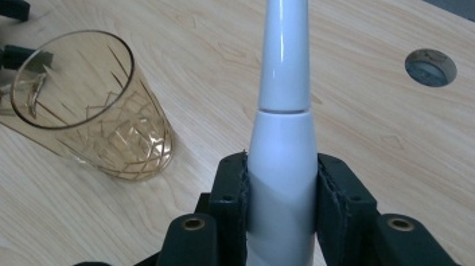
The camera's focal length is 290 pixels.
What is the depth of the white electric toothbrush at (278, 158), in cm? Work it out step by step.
Actual span ≈ 2.2 cm
Opposite edges: (248, 158), (316, 159)
Span in the image = √((316 - 248)² + (159 - 158)²) = 68 px
Depth = focal length · actual span / span in the image = 290 · 2.2 / 68 = 9.4 cm
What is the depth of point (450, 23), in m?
0.315
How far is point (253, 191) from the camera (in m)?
0.093
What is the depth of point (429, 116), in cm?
26.9
